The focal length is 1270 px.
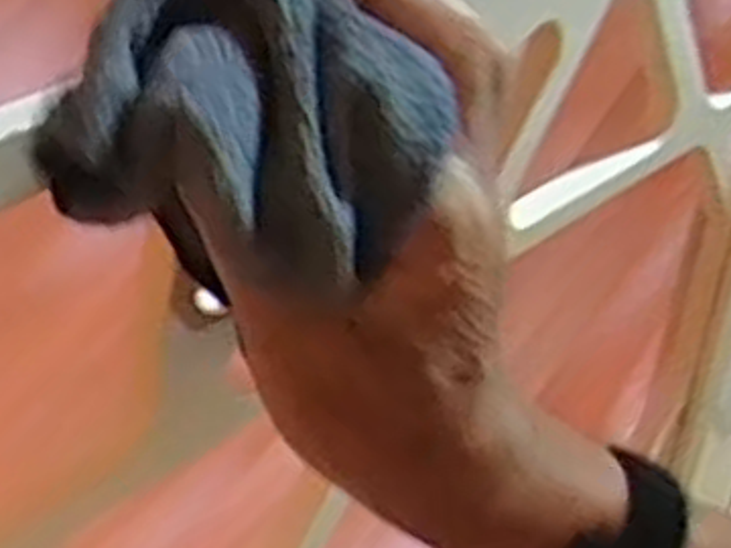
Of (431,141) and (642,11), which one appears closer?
(431,141)

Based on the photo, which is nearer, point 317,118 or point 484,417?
point 317,118

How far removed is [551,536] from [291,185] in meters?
0.135

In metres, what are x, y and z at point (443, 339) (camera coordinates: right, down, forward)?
(0.019, 0.017, 0.332)

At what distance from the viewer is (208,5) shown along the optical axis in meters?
0.291

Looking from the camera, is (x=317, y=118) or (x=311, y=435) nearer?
(x=317, y=118)

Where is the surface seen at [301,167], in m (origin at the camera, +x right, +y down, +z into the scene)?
(-0.015, -0.024, 0.289)

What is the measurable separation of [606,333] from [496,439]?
20.45 inches

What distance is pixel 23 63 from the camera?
0.361 meters

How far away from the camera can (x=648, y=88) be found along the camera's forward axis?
2.050 feet

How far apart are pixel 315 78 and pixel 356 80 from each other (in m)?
0.010

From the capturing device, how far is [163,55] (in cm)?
28.5

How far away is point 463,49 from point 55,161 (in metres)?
0.121

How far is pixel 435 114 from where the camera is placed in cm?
31.2

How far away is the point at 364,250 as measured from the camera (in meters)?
0.311

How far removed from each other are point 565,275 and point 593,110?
0.697 feet

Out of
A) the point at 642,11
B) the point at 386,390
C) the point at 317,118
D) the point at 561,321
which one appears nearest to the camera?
the point at 317,118

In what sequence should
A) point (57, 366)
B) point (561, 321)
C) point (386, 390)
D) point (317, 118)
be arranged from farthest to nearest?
point (561, 321) > point (57, 366) > point (386, 390) > point (317, 118)

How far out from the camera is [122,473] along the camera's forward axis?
41.9 centimetres

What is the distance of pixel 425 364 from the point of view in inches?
12.93

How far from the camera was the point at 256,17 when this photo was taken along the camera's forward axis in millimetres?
290

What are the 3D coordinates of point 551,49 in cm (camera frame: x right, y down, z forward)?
(7.1, -8.8, 51.6)

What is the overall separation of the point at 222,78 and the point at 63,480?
189 mm
